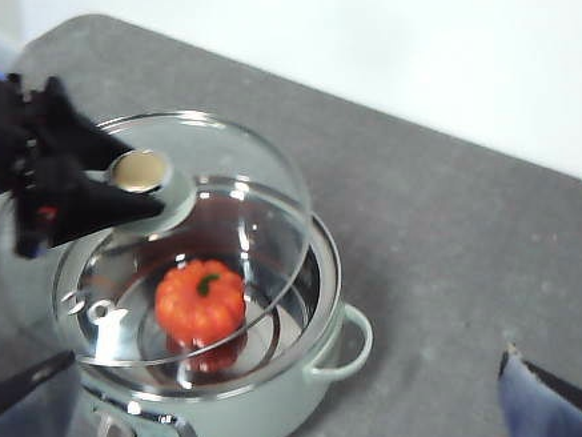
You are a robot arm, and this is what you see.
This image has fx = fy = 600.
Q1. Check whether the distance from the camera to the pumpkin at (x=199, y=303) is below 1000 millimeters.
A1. yes

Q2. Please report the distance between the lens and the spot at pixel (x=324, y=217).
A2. roughly 727 millimeters

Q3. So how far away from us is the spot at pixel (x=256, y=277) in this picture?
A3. roughly 601 millimeters

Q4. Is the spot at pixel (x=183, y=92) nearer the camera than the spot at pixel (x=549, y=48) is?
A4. no

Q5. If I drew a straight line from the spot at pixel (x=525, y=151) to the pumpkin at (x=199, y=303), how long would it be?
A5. roughly 511 millimeters

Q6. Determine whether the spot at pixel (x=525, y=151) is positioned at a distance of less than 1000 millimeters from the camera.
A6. yes

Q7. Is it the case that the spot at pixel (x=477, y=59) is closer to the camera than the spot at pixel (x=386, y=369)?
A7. no

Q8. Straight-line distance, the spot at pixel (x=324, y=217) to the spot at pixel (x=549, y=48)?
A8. roughly 321 millimeters

